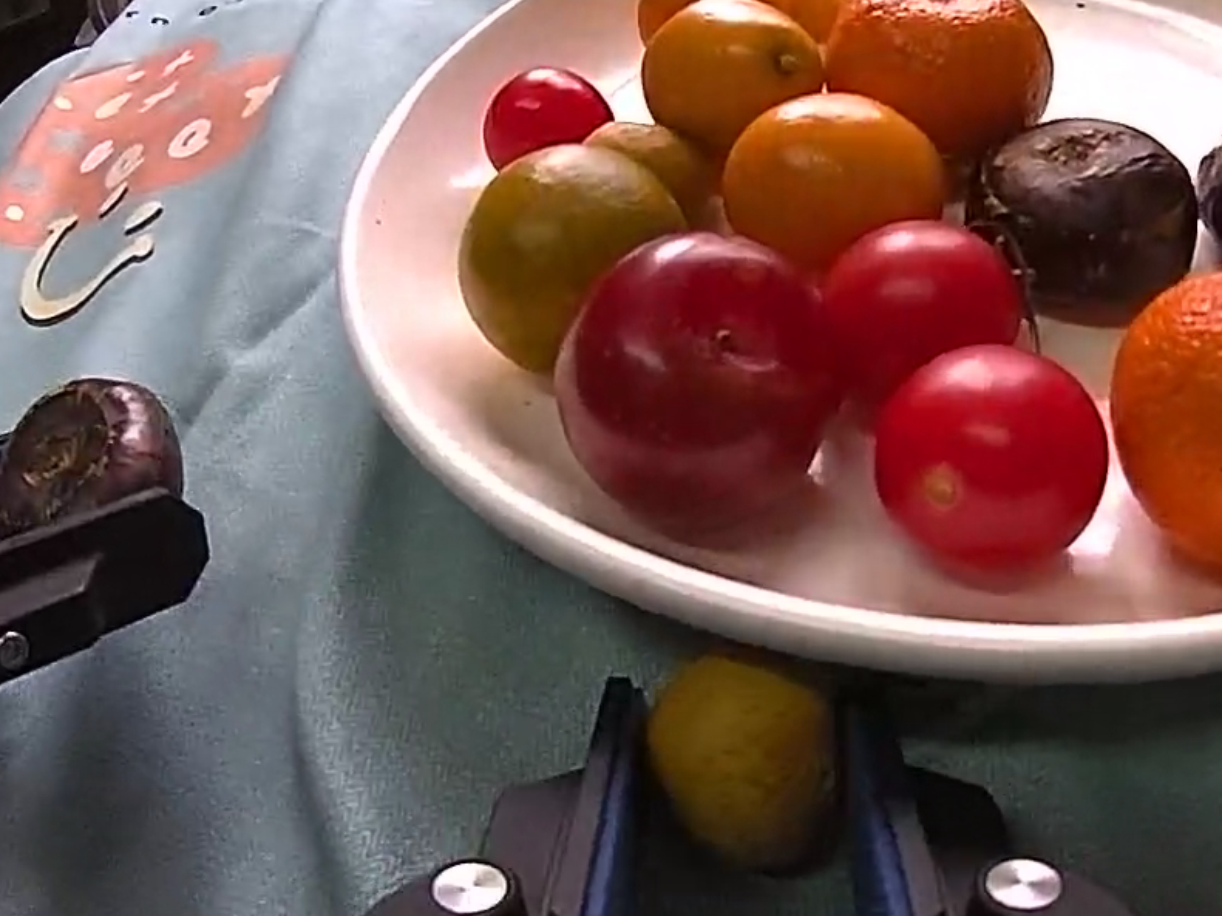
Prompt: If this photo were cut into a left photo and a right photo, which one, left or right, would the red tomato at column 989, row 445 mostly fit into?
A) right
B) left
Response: A

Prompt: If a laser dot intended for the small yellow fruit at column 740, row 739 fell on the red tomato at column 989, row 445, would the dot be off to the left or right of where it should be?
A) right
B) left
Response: A

